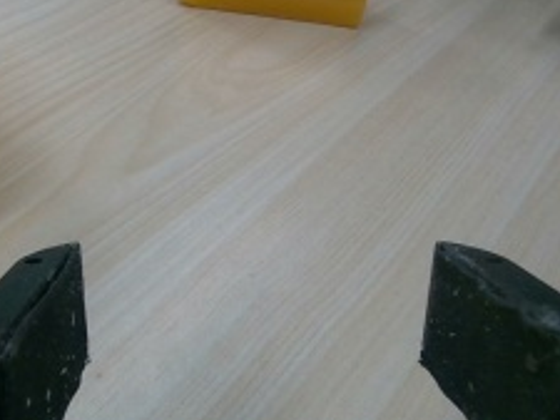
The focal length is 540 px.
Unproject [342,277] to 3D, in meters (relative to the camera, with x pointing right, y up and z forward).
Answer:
(0.023, -0.026, 0.208)

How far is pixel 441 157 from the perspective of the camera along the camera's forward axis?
0.876 feet

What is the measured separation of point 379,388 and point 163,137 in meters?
0.138

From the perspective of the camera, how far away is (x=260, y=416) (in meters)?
0.167

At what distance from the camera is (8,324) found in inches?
2.64

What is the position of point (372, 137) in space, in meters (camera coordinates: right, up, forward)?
(0.043, 0.034, 0.266)

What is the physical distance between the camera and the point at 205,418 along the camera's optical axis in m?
0.162

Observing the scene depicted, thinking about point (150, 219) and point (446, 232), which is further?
point (446, 232)

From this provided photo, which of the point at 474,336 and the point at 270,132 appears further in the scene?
the point at 270,132

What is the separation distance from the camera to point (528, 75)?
0.331 m

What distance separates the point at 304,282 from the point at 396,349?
40 millimetres

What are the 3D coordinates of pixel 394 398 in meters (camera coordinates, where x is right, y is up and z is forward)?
(0.037, -0.063, 0.181)

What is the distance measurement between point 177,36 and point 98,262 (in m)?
0.152

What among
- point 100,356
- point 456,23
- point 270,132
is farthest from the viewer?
point 456,23

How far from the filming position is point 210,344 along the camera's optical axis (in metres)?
0.179

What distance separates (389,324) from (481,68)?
0.624 ft

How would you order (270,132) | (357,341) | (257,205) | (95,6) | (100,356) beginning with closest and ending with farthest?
(100,356), (357,341), (257,205), (270,132), (95,6)

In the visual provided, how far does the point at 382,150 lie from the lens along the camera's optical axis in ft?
0.858

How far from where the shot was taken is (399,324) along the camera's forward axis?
20.0 centimetres

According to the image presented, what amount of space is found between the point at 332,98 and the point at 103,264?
149 mm

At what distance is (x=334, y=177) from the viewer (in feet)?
0.799
